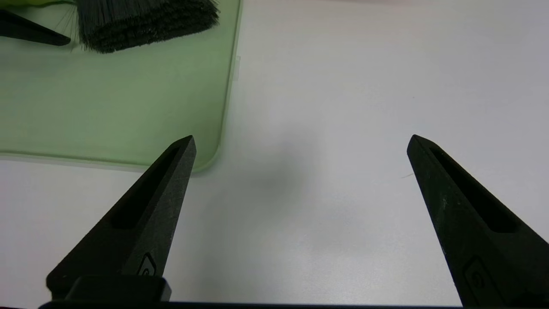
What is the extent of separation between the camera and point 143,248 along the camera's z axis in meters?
0.070

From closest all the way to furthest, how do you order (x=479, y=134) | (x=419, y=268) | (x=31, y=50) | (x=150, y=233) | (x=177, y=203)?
(x=150, y=233), (x=177, y=203), (x=419, y=268), (x=479, y=134), (x=31, y=50)

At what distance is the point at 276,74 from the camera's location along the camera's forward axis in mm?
314

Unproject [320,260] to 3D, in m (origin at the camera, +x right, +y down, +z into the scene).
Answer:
(0.042, 0.101, 0.269)

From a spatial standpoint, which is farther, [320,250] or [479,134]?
[479,134]

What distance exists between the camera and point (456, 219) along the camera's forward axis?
0.083 metres

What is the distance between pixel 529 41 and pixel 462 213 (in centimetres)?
37.3

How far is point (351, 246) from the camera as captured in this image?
0.271 meters

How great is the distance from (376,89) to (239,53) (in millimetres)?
160

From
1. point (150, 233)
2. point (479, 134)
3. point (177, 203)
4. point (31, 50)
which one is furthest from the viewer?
point (31, 50)

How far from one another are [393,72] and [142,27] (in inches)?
11.00

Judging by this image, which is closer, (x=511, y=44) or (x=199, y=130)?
(x=199, y=130)

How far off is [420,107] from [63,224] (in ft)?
1.294

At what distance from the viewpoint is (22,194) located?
0.286 metres

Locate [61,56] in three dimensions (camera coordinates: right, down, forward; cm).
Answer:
(-24.9, -11.5, 31.8)

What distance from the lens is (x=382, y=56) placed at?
12.53 inches

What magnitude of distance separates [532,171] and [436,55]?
0.520 ft

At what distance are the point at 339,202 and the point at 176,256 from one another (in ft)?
0.558

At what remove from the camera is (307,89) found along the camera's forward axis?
1.015ft

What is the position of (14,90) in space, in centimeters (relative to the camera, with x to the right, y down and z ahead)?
(-29.4, -7.4, 31.0)

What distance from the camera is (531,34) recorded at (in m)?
0.324

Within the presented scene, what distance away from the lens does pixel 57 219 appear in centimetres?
28.0

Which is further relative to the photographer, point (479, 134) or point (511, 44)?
point (511, 44)
